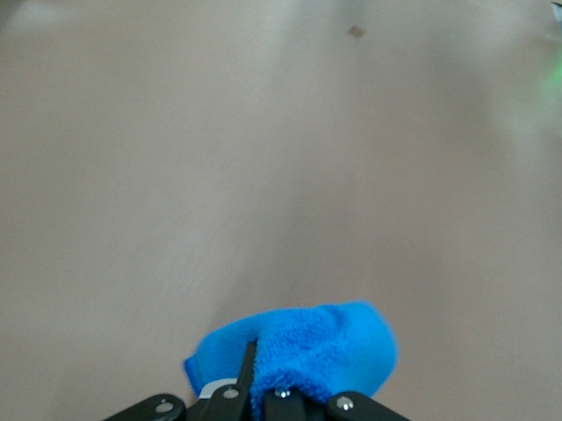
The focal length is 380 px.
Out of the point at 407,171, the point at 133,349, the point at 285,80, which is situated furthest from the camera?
the point at 285,80

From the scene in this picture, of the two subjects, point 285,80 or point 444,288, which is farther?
point 285,80

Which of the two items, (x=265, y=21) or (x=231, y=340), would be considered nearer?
(x=231, y=340)

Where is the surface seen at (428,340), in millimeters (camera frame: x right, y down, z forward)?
(157, 138, 391)

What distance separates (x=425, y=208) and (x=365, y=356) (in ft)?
1.262

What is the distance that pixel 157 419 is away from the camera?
10.3 centimetres

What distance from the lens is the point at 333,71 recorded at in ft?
1.907

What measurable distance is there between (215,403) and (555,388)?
45.0 centimetres

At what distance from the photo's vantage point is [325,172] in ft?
1.559

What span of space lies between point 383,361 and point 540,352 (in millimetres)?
383

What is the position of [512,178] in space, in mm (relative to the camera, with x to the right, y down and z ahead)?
(349, -49, 556)

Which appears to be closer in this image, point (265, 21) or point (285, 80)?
point (285, 80)

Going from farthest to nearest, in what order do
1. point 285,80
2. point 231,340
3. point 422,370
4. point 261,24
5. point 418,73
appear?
point 418,73, point 261,24, point 285,80, point 422,370, point 231,340

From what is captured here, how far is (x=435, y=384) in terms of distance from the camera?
1.207 ft

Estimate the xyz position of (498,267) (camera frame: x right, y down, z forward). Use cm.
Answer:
(27.4, 7.2, 46.3)

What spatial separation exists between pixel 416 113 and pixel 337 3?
268mm

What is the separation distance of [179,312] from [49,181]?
7.46 inches

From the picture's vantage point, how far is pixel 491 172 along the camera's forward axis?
1.811 feet

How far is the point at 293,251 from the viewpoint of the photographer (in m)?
0.407

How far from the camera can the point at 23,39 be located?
1.534 ft

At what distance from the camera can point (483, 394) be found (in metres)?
0.375

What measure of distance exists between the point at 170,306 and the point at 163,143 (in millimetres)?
192

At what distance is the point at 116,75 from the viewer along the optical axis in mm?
474
